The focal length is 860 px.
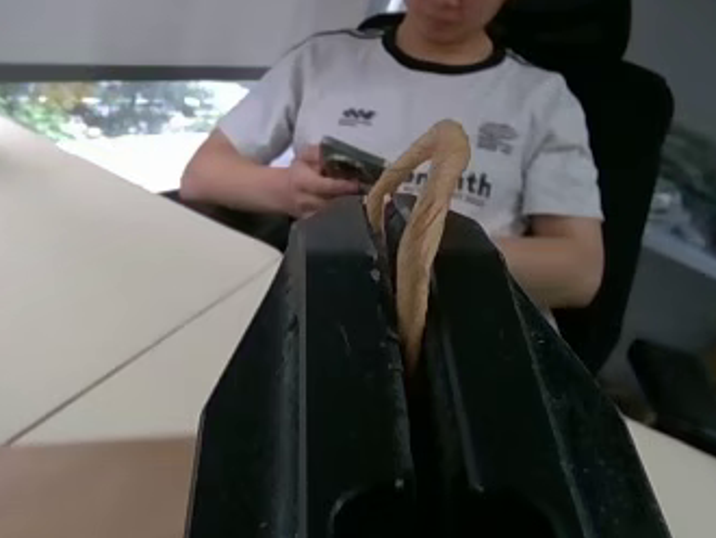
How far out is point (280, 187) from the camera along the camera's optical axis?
1.004m

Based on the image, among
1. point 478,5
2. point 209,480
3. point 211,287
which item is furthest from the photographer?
point 478,5

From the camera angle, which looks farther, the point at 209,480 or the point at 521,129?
the point at 521,129

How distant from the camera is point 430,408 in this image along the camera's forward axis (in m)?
0.066

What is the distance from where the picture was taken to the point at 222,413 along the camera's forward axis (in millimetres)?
66

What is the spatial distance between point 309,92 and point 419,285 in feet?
3.773

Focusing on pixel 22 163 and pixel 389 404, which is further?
pixel 22 163

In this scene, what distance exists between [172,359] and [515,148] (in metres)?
0.748

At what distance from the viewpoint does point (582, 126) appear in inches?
46.75

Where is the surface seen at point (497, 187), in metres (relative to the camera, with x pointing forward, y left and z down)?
(1.156, -0.185, -0.110)

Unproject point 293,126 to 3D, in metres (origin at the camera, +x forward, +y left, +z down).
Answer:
(1.209, 0.091, -0.203)

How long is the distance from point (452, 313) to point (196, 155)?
114.1 cm

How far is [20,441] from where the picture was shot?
405 millimetres

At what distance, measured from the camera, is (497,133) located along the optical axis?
3.803ft

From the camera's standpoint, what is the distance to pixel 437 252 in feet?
0.251

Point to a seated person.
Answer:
[430, 116]

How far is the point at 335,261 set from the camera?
0.075m
